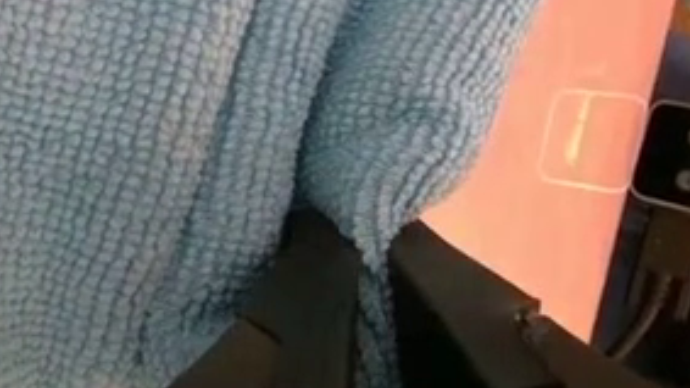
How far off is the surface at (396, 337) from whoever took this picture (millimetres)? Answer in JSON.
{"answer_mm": 91}
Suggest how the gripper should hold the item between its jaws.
Pinch a fold firmly and lift slowly.
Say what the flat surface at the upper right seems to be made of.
It looks like a smooth, orange-pink material, but exactly what it is isn't clear.
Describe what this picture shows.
A dark gripper pinches a light blue, textured cloth, with a flat orange-pink surface and some dark objects to the right.
